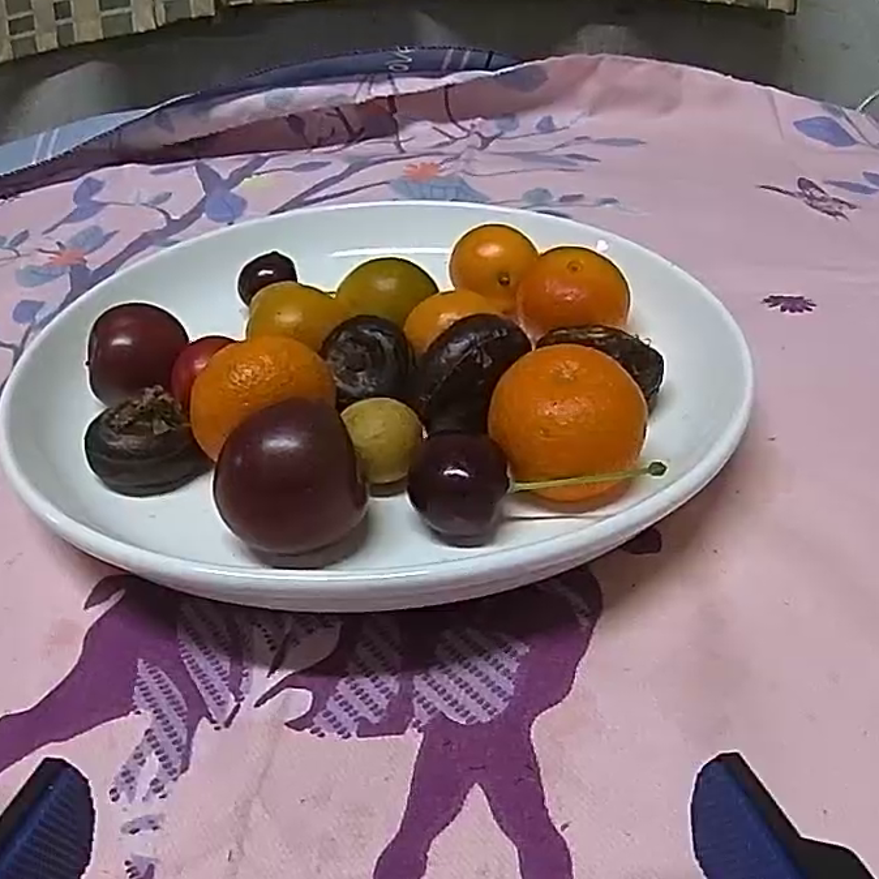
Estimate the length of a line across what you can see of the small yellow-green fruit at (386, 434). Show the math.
Physical span ≈ 2.5 cm
Edges: (373, 398), (403, 480)
Span in pixels = √((403 - 373)² + (480 - 398)²) = 87 px
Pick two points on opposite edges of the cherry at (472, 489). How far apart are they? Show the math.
Physical span ≈ 2.7 cm
Edges: (406, 489), (509, 489)
Span in pixels = 509 - 406 = 103 px
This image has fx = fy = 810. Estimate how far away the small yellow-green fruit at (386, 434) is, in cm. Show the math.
Depth = focal length · physical span / span in pixels = 810 · 2.5 / 87 = 23.3 cm
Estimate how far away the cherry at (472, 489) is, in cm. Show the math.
Depth = focal length · physical span / span in pixels = 810 · 2.7 / 103 = 21.2 cm
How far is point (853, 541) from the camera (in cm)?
21.5
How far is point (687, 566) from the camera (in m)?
0.215
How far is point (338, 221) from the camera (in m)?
0.357
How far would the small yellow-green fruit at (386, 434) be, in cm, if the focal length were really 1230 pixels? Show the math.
Depth = focal length · physical span / span in pixels = 1230 · 2.5 / 87 = 35.3 cm
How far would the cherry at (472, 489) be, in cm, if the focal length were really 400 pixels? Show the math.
Depth = focal length · physical span / span in pixels = 400 · 2.7 / 103 = 10.5 cm
